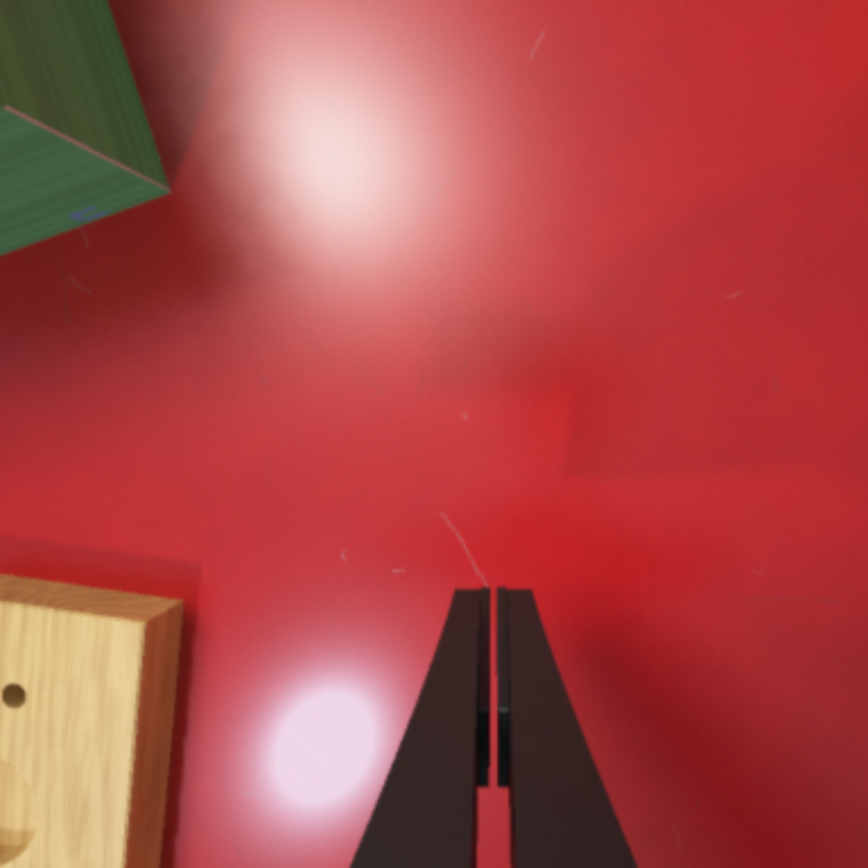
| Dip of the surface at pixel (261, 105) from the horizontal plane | 0° |
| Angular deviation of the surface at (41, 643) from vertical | 90° |
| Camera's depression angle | 80° |
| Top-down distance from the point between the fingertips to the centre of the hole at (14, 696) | 10 cm |
